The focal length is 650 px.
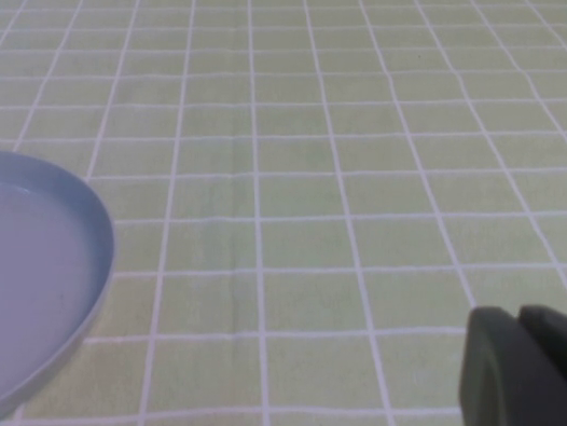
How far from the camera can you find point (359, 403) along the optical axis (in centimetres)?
27.1

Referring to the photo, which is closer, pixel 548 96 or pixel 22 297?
pixel 22 297

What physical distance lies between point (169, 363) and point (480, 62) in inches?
14.04

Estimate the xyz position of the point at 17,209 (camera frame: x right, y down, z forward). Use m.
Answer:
(-0.145, -0.002, 0.356)

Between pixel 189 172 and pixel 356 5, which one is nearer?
pixel 189 172

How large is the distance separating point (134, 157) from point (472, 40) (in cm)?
30.2

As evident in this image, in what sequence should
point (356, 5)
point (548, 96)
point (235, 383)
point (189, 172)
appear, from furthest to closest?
point (356, 5) > point (548, 96) > point (189, 172) > point (235, 383)

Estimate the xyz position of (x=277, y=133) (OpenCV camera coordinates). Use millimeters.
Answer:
(-4, -52, 430)

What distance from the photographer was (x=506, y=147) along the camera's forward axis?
1.390 ft

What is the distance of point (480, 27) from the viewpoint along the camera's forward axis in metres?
0.564

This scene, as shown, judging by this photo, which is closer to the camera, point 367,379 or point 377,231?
point 367,379

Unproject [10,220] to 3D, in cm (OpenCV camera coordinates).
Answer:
(-14.6, 0.4, 34.9)

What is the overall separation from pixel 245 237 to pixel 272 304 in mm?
50

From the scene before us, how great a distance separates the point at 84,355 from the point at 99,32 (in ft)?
1.098

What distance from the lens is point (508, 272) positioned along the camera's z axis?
33.5 centimetres

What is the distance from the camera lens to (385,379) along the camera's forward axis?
28.1 cm

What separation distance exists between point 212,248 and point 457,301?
4.95 inches

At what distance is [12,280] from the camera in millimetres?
316

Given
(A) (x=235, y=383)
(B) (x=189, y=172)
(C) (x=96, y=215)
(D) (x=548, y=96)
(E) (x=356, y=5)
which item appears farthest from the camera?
(E) (x=356, y=5)

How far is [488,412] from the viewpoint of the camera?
0.105 m

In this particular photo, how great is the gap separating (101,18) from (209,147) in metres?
0.219

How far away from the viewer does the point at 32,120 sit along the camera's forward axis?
0.435 meters

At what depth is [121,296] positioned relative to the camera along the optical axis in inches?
12.35
